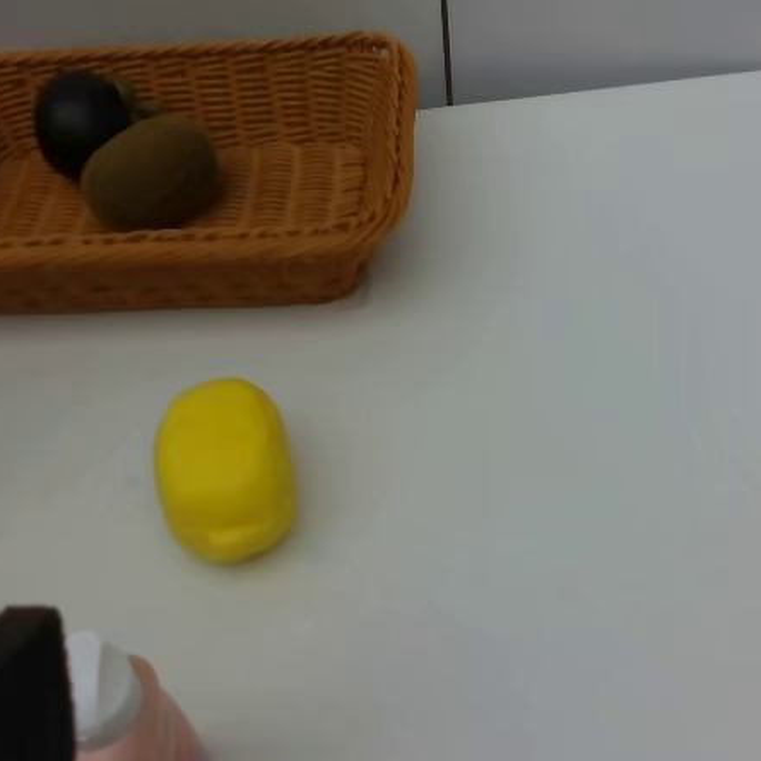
Query: Which side of the image, left or right, is nearer to the yellow lemon at column 223, row 467? Format: JSON
Result: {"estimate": "left"}
Query: Would panning the wrist camera slightly left bring the yellow lemon at column 223, row 467 nearer the image centre? Format: JSON
Result: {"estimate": "yes"}
Query: From the camera's perspective, if the gripper moves sideways to knock the bottle at column 139, row 744 aside, is the gripper side closest to the bottle at column 139, row 744 its right or left? Format: JSON
Result: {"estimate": "left"}
